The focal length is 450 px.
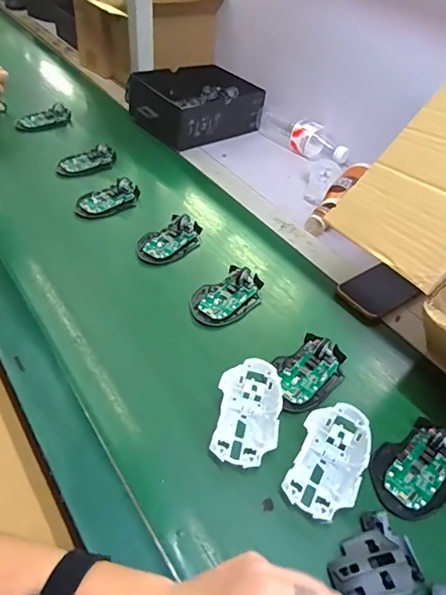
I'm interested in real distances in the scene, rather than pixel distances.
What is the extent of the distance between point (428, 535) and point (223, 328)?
31.1cm

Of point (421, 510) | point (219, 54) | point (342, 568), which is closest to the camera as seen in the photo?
point (342, 568)

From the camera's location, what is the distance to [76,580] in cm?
28.7

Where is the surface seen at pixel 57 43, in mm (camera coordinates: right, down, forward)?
(-475, -727, 1289)

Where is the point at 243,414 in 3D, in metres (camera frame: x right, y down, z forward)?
(0.023, 0.129, 0.497)

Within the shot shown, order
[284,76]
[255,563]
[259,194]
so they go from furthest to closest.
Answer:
[284,76], [259,194], [255,563]

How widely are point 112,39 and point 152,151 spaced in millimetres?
386

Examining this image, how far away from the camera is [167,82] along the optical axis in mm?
1005

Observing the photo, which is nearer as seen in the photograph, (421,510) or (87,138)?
(421,510)

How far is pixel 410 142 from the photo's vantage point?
0.530m

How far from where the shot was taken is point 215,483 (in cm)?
44.4

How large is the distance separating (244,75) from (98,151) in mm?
392

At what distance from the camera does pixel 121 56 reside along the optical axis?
109.3 cm

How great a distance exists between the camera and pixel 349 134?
2.984 feet

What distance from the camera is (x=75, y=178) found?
81.1 centimetres

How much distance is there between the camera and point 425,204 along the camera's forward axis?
0.488 m

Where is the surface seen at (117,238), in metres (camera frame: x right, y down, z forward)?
(-0.166, -0.094, 0.710)

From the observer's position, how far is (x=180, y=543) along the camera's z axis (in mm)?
416

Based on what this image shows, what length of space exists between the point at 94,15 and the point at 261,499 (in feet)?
3.678

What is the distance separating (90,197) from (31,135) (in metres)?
0.290

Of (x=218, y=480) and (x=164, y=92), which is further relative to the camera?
(x=164, y=92)

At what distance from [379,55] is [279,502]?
2.592 ft
